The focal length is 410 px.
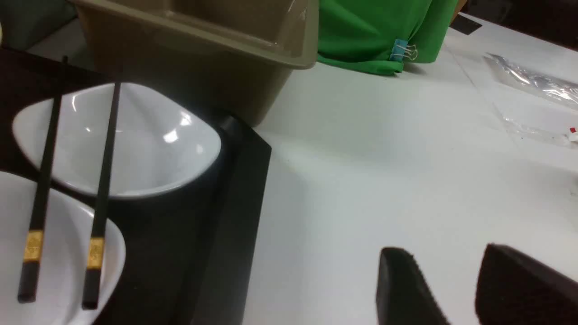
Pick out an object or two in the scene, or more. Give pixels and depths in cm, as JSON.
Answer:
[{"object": "white tabletop", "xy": [384, 171], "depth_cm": 43.3}]

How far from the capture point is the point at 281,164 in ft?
1.288

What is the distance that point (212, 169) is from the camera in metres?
0.346

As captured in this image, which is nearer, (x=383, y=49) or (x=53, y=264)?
(x=53, y=264)

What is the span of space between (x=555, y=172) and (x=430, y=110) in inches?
7.12

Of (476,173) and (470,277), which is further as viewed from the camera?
(476,173)

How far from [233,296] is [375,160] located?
260 millimetres

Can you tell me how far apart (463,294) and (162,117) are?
28.4 cm

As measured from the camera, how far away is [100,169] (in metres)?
0.302

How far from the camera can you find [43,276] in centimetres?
22.0

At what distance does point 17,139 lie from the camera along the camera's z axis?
0.272 metres

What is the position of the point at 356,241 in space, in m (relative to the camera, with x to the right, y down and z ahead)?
(0.049, 0.059, 0.337)

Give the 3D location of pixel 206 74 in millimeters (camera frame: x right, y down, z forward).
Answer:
(-83, -87, 371)

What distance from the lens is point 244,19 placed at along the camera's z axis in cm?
59.3

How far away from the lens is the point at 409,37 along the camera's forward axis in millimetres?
637

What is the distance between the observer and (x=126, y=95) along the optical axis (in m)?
0.345

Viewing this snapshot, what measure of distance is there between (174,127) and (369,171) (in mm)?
198

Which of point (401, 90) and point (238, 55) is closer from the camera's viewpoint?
point (238, 55)
